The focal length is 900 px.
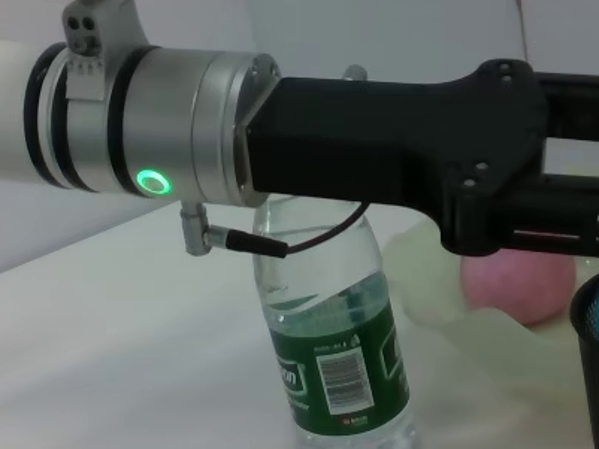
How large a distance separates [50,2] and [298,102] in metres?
0.568

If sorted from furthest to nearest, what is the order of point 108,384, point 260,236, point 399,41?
point 399,41
point 108,384
point 260,236

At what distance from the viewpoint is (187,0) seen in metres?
0.902

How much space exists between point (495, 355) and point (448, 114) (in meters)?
0.178

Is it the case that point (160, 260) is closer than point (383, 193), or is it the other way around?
point (383, 193)

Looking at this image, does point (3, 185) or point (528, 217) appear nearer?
point (528, 217)

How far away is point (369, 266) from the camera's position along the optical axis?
16.27 inches

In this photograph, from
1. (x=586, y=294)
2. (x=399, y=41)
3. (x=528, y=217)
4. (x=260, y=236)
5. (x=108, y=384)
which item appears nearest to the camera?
(x=528, y=217)

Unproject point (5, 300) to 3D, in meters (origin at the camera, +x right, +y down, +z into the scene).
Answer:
(-0.255, 0.066, 0.776)

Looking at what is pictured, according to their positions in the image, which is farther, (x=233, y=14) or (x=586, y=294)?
(x=233, y=14)

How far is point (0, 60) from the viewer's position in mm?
354

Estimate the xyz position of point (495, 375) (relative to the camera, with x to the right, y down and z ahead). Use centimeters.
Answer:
(10.0, 7.7, 47.3)

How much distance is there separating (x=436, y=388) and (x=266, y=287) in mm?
138

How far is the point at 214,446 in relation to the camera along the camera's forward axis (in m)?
0.495

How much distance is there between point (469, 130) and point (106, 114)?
0.432ft

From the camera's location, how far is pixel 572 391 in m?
0.459

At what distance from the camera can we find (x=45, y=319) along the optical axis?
0.714 m

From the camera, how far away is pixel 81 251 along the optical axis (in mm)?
853

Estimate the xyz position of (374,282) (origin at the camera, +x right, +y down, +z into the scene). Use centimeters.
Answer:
(3.4, 2.7, 41.4)

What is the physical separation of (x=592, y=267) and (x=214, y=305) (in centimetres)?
26.7

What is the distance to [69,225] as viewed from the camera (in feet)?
2.890

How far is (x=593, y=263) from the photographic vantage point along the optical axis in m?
0.559

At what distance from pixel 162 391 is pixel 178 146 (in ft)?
0.902
